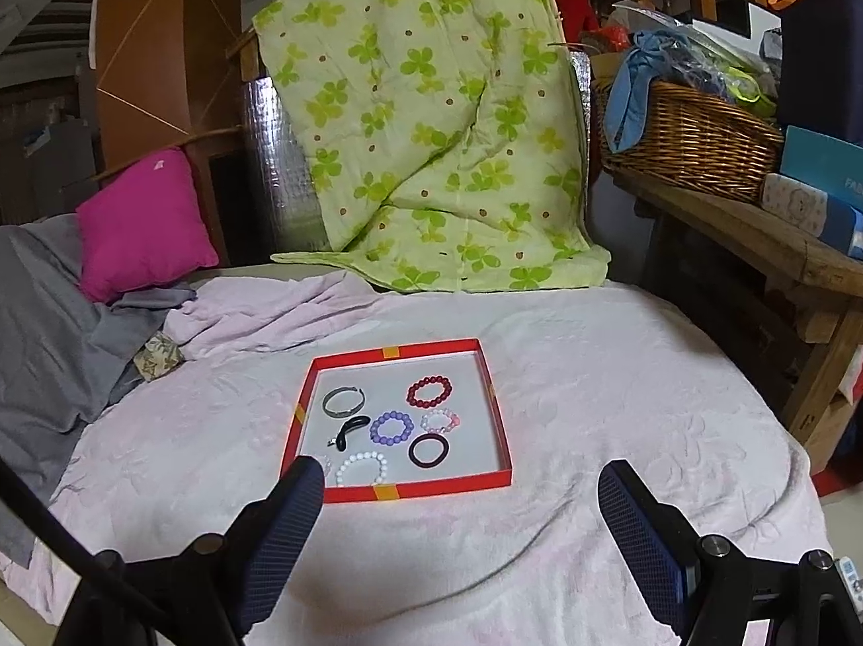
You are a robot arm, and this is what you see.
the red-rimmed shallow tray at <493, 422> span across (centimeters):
28.2
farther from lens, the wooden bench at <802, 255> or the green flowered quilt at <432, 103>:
green flowered quilt
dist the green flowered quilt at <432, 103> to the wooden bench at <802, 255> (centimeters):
89.4
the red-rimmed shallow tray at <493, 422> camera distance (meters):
0.518
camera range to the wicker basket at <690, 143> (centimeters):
62.9
